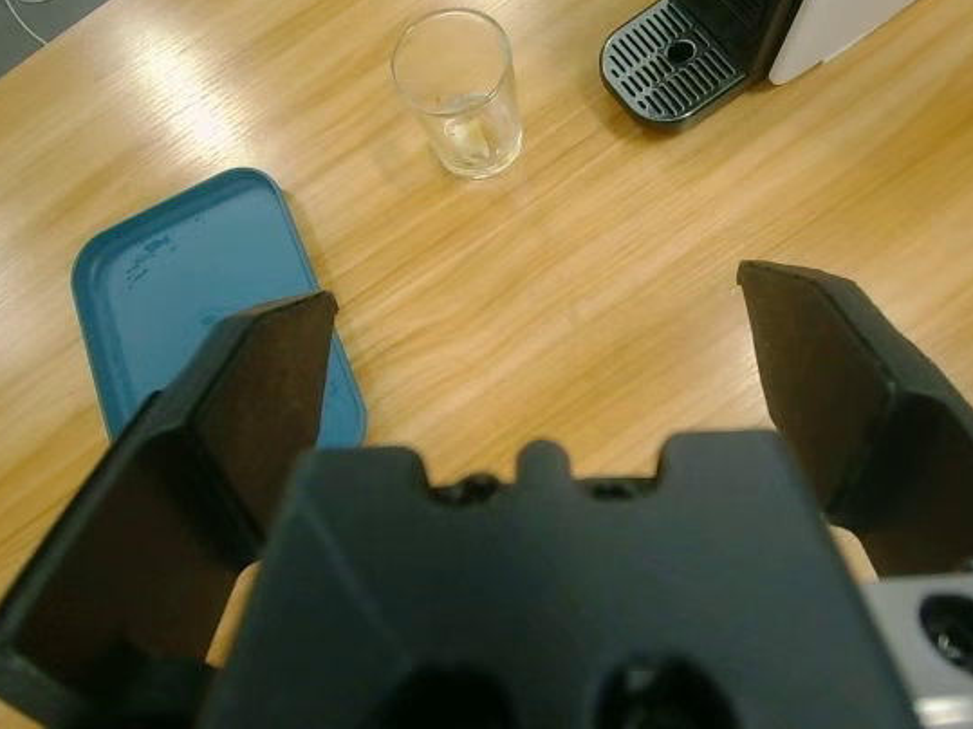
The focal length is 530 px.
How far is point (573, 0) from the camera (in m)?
0.410
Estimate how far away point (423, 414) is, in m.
0.358
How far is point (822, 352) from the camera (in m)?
0.092
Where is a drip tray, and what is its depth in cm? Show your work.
Pixel: (665, 69)
Endpoints: (624, 25), (704, 109)
Apparent span = √((704 - 624)² + (109 - 25)²) = 116 px
Actual span ≈ 8.3 cm
Depth = focal length × actual span / apparent span = 530 × 8.3 / 116 = 37.9 cm
